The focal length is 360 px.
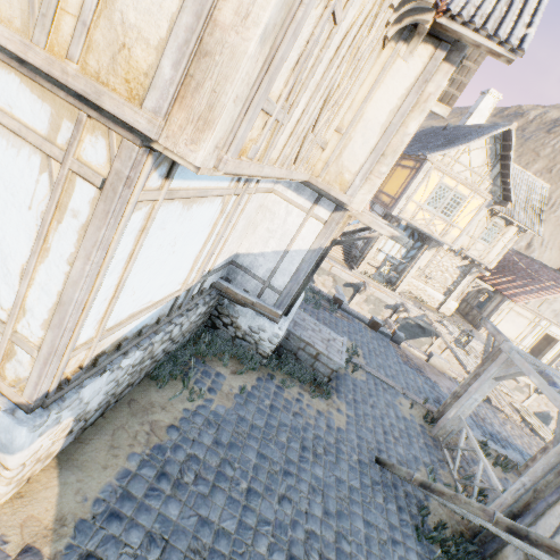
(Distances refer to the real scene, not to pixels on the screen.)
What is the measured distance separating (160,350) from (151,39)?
4.75 m

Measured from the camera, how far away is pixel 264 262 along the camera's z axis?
25.8 ft

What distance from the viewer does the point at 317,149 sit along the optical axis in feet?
18.6

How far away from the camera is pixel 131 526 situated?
4163 mm

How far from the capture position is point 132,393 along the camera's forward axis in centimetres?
568

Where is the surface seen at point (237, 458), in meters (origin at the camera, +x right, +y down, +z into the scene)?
(-0.68, 2.77, 5.79)

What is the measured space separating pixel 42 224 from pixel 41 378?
149 centimetres

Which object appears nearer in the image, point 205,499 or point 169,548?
point 169,548

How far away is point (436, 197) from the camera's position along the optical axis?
19050mm

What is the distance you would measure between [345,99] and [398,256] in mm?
18156

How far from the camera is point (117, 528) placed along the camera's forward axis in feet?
13.3

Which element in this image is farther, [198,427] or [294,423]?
[294,423]

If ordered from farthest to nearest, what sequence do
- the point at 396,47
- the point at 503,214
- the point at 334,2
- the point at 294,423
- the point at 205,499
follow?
the point at 503,214 > the point at 294,423 > the point at 396,47 > the point at 205,499 > the point at 334,2

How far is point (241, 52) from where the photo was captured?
6.97 ft

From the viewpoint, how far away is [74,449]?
4486 mm

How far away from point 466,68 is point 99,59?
9412 millimetres

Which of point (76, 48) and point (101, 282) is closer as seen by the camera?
point (76, 48)

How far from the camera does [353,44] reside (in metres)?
3.90

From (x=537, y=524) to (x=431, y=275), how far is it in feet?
65.0

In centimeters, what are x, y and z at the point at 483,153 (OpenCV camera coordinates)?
(990, -623, 1826)

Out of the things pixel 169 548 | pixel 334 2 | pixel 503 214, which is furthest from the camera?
pixel 503 214

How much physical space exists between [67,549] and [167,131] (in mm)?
4175

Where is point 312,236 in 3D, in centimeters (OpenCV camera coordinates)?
(66, -90, 749)
